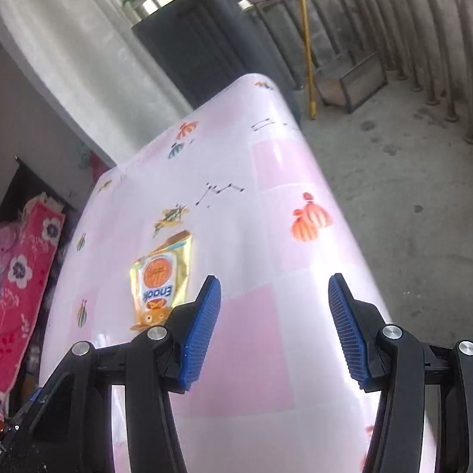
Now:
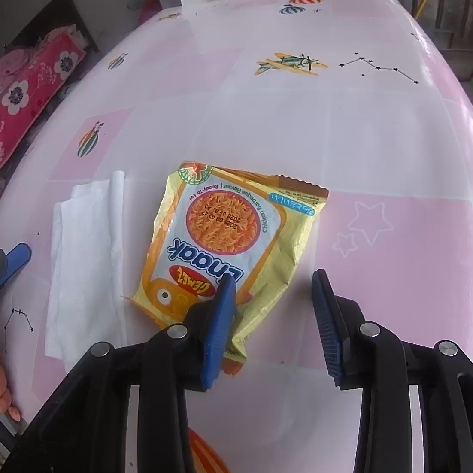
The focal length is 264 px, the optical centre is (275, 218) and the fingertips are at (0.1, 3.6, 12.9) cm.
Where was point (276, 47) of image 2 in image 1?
[163, 204]
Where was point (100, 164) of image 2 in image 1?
[92, 330]
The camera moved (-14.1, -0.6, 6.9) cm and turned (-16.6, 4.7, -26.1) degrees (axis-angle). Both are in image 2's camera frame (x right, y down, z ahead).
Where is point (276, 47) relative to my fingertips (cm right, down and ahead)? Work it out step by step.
Match in image 1: (163, 204)
Lens distortion: too large to triangulate
Depth by eye ≈ 24.1 cm
Right of the camera ≈ 0.1 cm
Down from the camera ≈ -18.3 cm
From the fingertips = (right, down, depth) - fingertips = (0.1, -18.3, 24.1) - (0.1, 3.6, 12.9) = (0.0, -21.9, 11.2) cm
Would the fingertips close on that exact spot? no
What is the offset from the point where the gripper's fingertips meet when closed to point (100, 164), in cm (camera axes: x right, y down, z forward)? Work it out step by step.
Match in image 1: (92, 330)
Lens distortion: too large to triangulate
Depth by eye ≈ 19.4 cm
Right of the camera ≈ -15.6 cm
Down from the camera ≈ -4.8 cm
From the fingertips = (right, down, depth) - fingertips = (-15.6, -4.8, 19.4) - (0.1, 3.6, 12.9) = (-15.7, -8.4, 6.5) cm
Would the fingertips close on that exact spot? no
